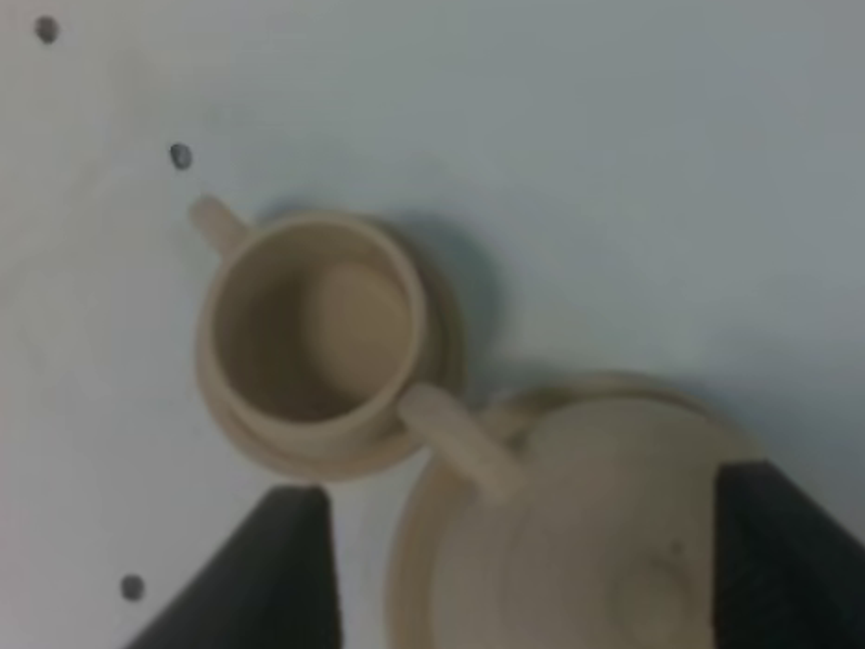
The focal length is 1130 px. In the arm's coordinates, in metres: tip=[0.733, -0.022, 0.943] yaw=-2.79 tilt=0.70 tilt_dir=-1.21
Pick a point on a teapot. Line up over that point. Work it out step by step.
Teapot: at (598, 562)
Where the gripper would land: (466, 561)
Error right in the picture ~ 0.026 m
Error up in the picture ~ 0.000 m
Picture right, in the arm's axes = (cos(yaw), sin(yaw)) = (cos(-2.79), sin(-2.79)) = (-0.939, -0.344)
Picture up, in the arm's axes = (-sin(yaw), cos(yaw)) = (0.344, -0.939)
Move = error right * picture right + error up * picture up = 0.026 * (-0.939, -0.344) + 0.000 * (0.344, -0.939) = (-0.024, -0.009) m
Target = tip + move = (0.733, -0.022) + (-0.024, -0.009) = (0.709, -0.031) m
Length of the move = sqrt((-0.024)**2 + (-0.009)**2) = 0.026 m
Lined up before the move (within 0.02 m)? 0.026 >= 0.02, so no
